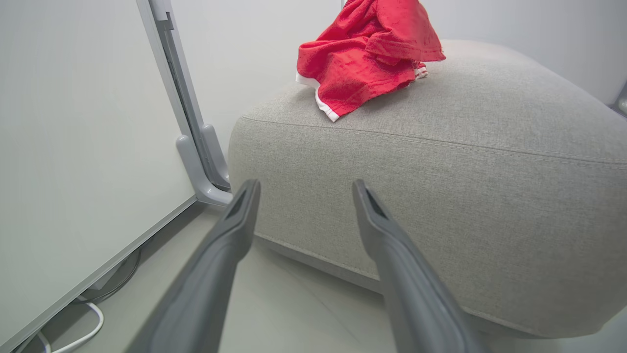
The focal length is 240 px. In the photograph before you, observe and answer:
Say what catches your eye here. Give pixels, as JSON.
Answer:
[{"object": "white cable", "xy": [101, 319]}]

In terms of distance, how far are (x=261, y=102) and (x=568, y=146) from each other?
0.390 m

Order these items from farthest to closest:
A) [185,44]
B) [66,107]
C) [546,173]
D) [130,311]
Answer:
[185,44] → [130,311] → [66,107] → [546,173]

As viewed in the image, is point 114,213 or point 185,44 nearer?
point 114,213

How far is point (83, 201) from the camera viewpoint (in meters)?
0.419

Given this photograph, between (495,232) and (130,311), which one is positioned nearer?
(495,232)

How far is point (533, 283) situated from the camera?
0.240 m

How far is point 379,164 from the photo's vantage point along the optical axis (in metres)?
0.277

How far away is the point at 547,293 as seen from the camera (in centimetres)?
23.8

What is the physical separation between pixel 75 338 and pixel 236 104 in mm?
646

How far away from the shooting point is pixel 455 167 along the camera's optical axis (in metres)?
0.244

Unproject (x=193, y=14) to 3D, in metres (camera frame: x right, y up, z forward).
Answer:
(-0.282, 0.362, 0.550)

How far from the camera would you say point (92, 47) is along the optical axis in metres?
0.393

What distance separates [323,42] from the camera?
317mm

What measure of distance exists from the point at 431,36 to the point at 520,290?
318 mm

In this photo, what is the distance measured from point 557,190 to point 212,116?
27.34 inches

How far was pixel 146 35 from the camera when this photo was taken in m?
0.471

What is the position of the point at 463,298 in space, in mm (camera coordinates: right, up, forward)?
(187, -162, 290)
